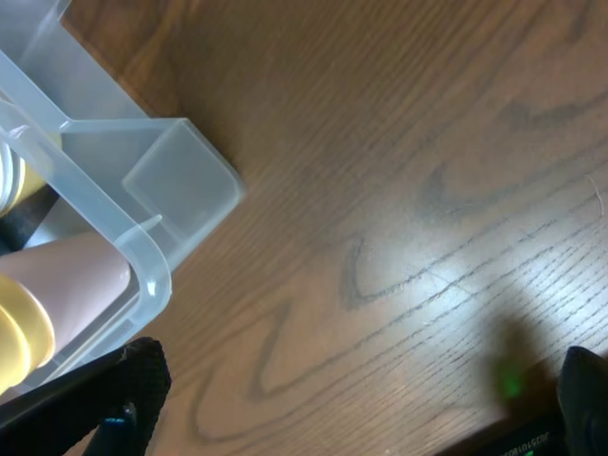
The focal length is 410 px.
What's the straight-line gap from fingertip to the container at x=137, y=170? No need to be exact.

0.27m

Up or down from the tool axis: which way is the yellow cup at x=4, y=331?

down

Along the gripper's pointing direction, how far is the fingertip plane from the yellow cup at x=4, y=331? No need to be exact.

0.10m

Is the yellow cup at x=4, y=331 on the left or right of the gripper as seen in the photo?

left

